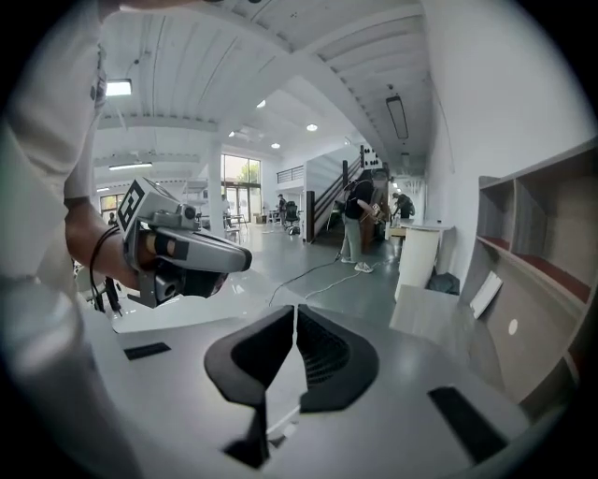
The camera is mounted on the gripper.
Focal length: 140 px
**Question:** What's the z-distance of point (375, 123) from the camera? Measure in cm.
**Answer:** 210cm.

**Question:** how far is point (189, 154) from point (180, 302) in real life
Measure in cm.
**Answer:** 392cm.

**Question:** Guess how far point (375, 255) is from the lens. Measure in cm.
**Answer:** 247cm.

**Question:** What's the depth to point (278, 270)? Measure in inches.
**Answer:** 77in.

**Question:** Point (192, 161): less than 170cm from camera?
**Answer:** No.

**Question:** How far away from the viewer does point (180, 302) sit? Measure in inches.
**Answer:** 57in.

